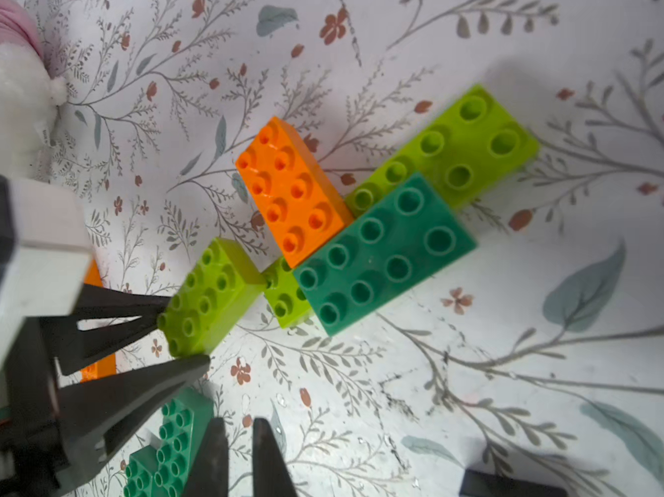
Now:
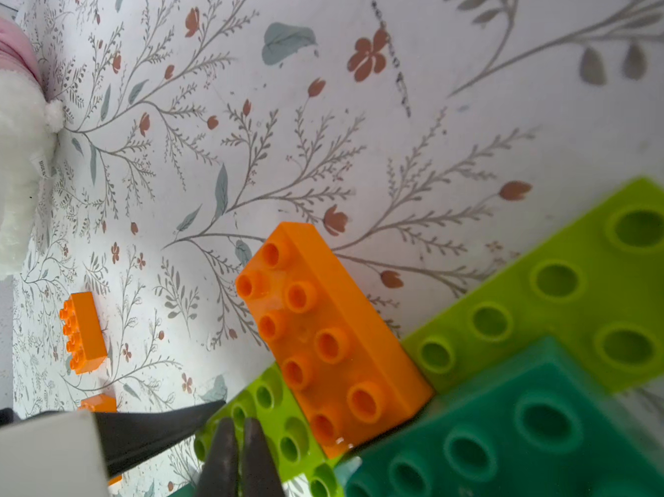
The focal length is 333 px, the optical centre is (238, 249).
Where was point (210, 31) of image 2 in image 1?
[213, 12]
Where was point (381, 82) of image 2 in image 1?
[342, 44]
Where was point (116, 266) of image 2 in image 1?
[119, 217]
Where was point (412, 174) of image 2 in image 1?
[362, 104]
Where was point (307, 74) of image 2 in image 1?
[291, 42]
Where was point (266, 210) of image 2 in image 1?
hidden
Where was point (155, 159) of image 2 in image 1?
[161, 119]
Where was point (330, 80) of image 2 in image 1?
[307, 44]
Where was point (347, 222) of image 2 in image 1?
[318, 144]
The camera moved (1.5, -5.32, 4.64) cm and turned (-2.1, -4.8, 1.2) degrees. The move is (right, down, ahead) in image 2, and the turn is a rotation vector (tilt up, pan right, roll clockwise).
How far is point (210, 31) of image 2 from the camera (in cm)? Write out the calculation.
Same point in image 1: (213, 12)
Lens distortion: small, but non-square pixels can throw off triangulation
Depth ~ 19.6 cm
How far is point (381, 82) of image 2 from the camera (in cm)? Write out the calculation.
Same point in image 1: (342, 44)
Lens distortion: small, but non-square pixels can throw off triangulation
Depth ~ 12.6 cm
